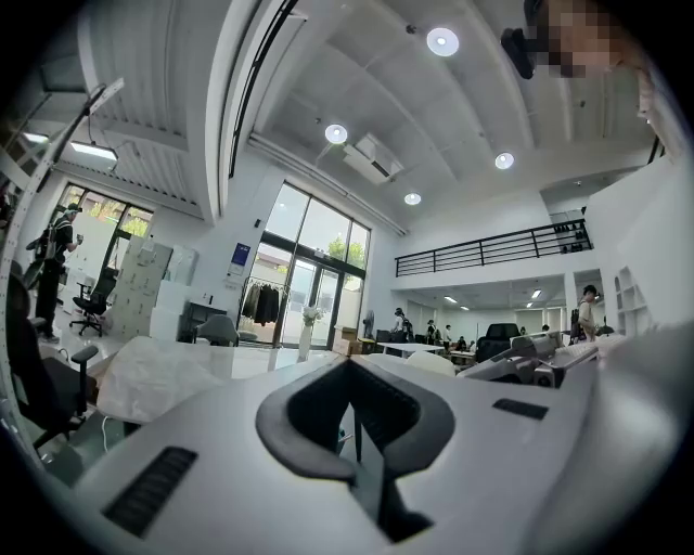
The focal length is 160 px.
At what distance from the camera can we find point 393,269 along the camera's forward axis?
6210 millimetres

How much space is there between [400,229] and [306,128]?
471.1cm

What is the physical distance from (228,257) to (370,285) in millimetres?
4093

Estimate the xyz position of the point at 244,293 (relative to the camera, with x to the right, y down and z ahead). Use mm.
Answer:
(-2192, 343, 3185)

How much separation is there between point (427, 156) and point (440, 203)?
1880mm

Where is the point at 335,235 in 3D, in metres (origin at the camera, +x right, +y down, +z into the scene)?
(-0.368, -1.358, 5.253)

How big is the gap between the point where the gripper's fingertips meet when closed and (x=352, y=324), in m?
5.328

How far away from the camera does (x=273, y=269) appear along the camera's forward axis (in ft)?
12.899

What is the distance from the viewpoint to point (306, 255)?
4493 millimetres

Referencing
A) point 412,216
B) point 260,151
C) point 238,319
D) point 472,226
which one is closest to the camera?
point 238,319

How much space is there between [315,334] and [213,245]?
11.062 feet

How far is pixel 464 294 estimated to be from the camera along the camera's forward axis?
5023 millimetres

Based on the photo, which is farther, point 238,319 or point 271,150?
point 271,150

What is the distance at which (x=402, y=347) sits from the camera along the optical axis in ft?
7.289

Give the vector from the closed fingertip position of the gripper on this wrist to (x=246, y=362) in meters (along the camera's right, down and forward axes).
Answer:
(-0.525, 0.389, 0.607)

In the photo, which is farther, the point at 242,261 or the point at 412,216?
the point at 412,216

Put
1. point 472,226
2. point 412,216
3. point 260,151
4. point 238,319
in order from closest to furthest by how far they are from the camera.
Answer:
point 238,319 → point 260,151 → point 472,226 → point 412,216

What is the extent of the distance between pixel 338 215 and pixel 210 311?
15.270 feet

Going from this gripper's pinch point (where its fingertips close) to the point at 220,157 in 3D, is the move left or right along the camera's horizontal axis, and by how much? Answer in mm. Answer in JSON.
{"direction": "left", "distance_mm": 1661}

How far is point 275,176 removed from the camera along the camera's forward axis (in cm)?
389.1

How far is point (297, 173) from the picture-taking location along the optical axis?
4.252m

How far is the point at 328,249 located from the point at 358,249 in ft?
4.092

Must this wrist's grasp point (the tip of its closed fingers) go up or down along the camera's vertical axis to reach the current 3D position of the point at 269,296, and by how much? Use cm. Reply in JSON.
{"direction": "down", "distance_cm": 35.2}

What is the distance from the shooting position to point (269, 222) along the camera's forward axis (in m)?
3.947

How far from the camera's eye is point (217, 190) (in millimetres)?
2159

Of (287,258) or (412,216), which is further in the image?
(412,216)

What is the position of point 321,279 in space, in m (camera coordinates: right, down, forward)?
(-0.749, 0.055, 4.803)
